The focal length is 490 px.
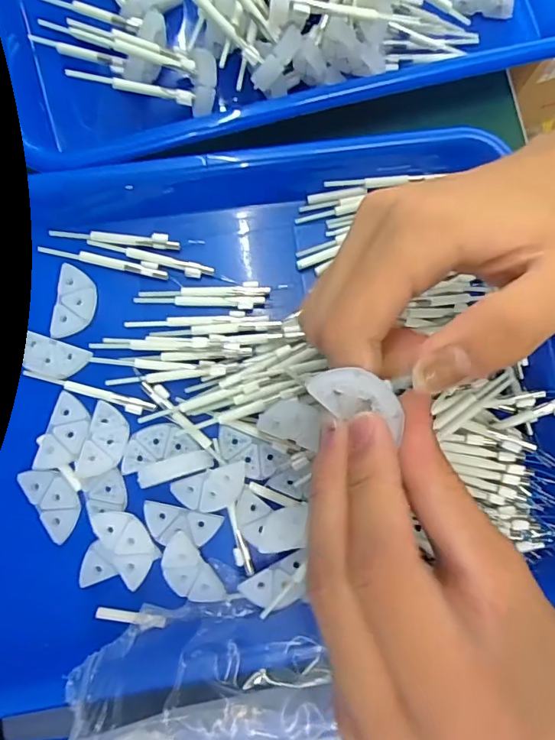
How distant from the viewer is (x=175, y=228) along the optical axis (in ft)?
0.892

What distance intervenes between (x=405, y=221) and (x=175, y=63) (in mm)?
180

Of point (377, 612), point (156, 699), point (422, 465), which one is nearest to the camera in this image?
point (377, 612)

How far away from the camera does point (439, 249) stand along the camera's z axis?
158 millimetres

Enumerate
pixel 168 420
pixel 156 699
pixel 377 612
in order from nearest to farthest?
pixel 377 612, pixel 156 699, pixel 168 420

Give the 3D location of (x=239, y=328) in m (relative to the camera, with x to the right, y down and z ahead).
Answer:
(-0.020, -0.022, 0.263)

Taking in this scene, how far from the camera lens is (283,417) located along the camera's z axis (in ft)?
0.787

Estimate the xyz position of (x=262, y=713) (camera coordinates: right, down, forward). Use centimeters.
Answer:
(-0.6, 14.9, 21.4)

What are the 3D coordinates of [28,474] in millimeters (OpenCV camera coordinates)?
(-123, 52, 244)

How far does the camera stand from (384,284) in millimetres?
163

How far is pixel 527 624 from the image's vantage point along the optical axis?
150mm

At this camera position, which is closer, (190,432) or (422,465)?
(422,465)

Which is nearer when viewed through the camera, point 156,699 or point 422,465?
point 422,465

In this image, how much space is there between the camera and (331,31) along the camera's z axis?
249 millimetres

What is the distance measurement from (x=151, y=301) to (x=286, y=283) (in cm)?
7.4

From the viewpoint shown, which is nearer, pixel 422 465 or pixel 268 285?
pixel 422 465

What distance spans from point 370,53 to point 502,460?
223mm

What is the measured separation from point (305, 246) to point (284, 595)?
0.598ft

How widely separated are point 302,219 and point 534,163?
0.407ft

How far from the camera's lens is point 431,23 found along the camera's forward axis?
11.14 inches

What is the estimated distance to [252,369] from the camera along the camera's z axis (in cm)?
25.4

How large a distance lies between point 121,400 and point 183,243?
9.2 centimetres

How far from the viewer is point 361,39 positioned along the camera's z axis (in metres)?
0.260
